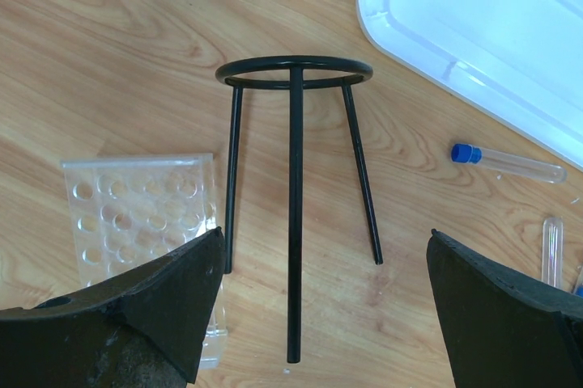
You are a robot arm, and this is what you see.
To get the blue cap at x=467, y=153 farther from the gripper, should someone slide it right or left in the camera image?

Right

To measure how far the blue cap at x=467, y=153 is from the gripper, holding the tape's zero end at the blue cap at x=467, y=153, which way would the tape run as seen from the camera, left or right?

Left

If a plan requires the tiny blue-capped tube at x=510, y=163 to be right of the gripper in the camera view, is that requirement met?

Yes

